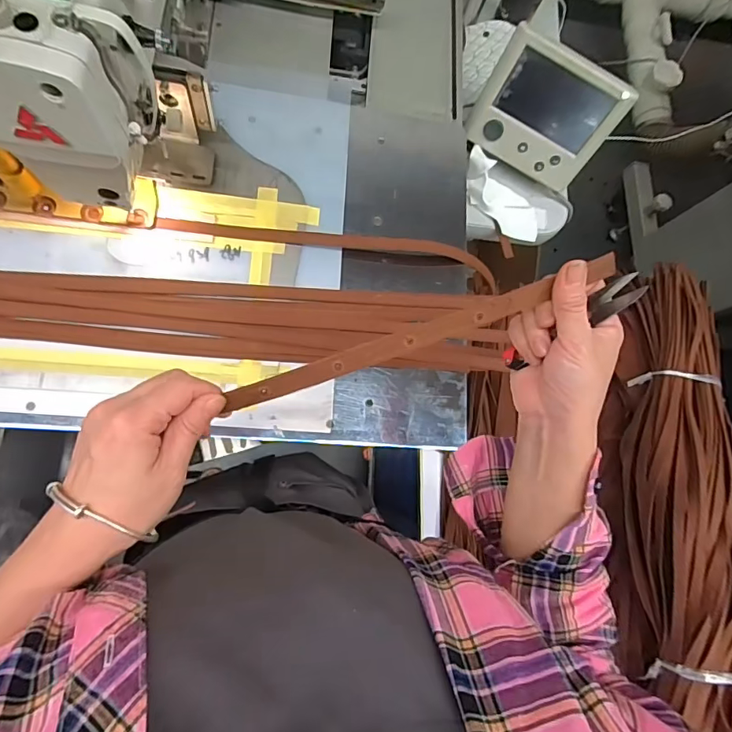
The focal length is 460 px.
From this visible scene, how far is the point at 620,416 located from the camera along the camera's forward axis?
0.935 meters

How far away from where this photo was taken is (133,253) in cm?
54.5

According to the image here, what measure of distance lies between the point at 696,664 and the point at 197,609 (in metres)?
0.877

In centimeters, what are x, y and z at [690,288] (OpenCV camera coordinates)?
(66.3, -15.8, 94.8)

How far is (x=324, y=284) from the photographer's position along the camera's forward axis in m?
0.583

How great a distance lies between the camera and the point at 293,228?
0.585 meters

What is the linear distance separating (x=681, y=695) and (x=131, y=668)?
0.906m

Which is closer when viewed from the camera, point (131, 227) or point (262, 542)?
point (262, 542)

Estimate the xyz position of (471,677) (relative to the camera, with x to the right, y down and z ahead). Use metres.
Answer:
(0.047, 0.140, 0.208)

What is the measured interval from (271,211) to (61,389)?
0.315m

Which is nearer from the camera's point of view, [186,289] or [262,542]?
[262,542]

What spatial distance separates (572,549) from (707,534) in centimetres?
60.9

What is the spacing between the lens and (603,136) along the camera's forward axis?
0.713 m

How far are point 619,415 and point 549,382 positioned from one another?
2.420 ft

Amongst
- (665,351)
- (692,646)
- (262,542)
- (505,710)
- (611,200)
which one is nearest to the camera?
(505,710)

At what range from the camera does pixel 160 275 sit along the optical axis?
1.801 ft

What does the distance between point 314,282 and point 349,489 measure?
257mm

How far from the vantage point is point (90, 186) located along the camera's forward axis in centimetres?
43.7

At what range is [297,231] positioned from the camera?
0.587 metres

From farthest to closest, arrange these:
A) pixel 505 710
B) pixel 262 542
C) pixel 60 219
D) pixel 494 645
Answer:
pixel 60 219 → pixel 262 542 → pixel 494 645 → pixel 505 710

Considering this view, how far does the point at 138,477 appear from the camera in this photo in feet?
0.815

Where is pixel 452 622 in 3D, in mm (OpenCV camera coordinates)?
(44, 131, 237)
